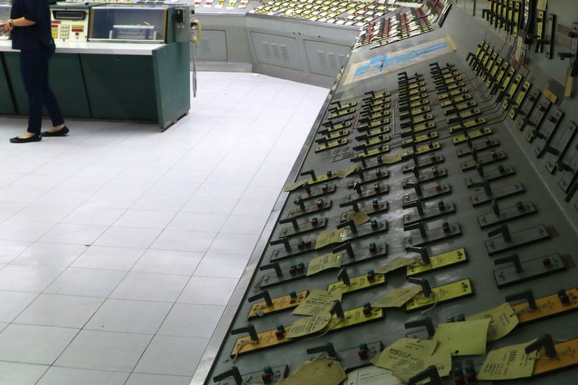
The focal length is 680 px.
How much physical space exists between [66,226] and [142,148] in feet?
6.69

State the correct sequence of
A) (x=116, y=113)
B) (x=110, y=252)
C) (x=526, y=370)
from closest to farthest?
(x=526, y=370), (x=110, y=252), (x=116, y=113)

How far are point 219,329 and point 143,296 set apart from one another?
6.67ft

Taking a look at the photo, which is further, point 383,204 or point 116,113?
point 116,113

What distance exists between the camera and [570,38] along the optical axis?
2.05m

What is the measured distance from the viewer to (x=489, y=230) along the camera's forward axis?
178 centimetres

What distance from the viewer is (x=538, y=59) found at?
250cm

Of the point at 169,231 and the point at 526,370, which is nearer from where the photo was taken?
the point at 526,370

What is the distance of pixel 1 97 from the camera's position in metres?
7.67

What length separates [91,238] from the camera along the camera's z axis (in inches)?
178

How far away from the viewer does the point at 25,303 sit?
145 inches

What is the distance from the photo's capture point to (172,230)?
4659mm

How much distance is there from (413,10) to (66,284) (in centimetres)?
542

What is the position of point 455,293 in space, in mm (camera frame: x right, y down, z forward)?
(385, 234, 1572)

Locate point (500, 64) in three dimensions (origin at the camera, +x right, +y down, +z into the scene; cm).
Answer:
(95, -57, 298)

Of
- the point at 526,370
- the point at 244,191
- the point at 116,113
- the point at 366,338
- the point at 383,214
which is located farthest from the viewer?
the point at 116,113

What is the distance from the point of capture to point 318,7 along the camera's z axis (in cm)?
973

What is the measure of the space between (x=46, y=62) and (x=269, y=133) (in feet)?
7.47

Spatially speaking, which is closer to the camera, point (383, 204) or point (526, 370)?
point (526, 370)

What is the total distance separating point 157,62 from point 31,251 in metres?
3.11

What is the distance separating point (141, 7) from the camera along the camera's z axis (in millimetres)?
7428

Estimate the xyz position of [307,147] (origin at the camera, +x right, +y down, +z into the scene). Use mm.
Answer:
(92, -221, 3311)

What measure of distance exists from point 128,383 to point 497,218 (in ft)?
6.08
